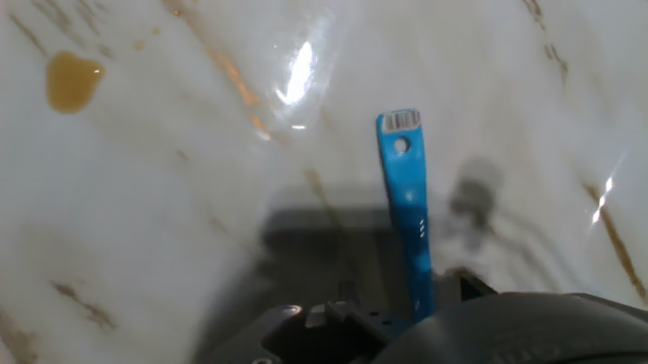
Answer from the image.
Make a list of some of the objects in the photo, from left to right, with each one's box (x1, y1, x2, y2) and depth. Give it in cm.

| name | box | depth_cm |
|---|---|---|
| brown liquid spill | [47, 51, 104, 113] | 25.7 |
| brown liquid spill | [582, 183, 648, 303] | 29.4 |

